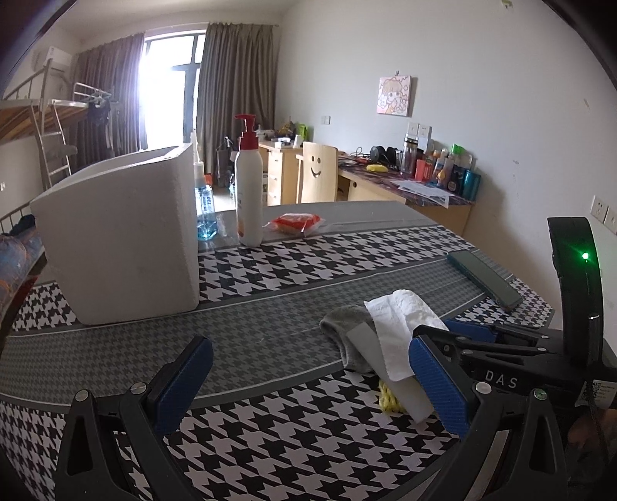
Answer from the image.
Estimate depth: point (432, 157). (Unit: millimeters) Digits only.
1048
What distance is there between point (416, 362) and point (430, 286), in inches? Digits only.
9.9
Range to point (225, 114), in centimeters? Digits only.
280.9
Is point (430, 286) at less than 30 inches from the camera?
Yes
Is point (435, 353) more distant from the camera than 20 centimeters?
No
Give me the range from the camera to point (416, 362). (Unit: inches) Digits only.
3.7
